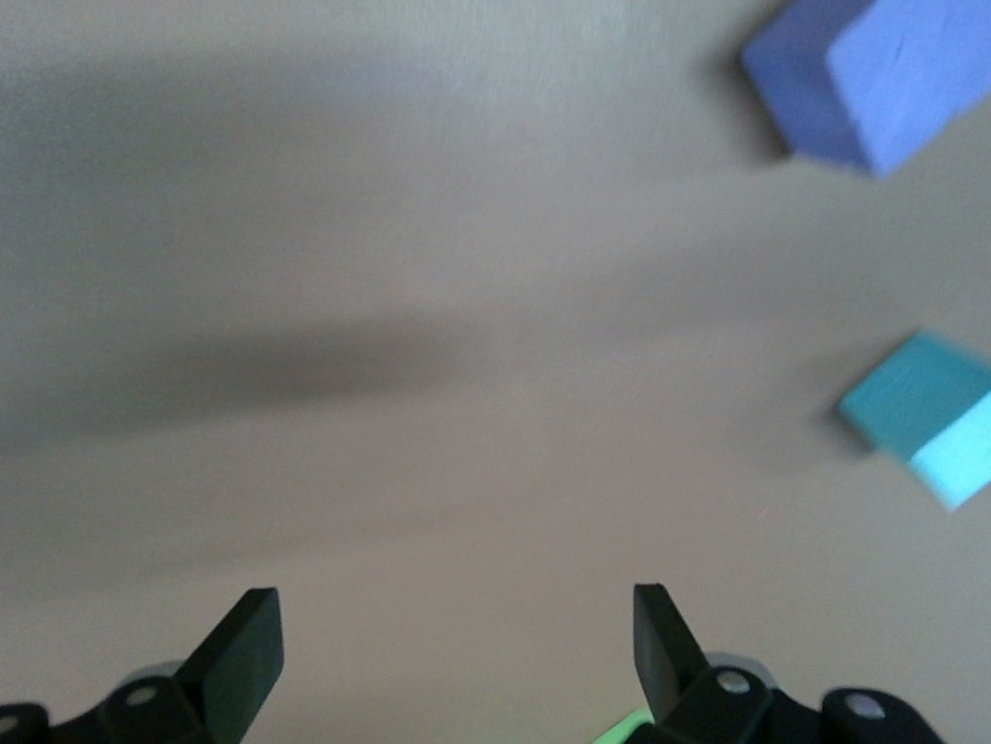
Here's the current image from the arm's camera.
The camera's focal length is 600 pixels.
[request] What is the fingertip distance to the light blue block at 920,406?
[reply] around 28.4cm
[request] After going 10cm forward, am I still short of the purple block at 861,81?
[reply] no
[request] How far do I shift left or right to line up with the purple block at 861,81?
[reply] 14.7cm right
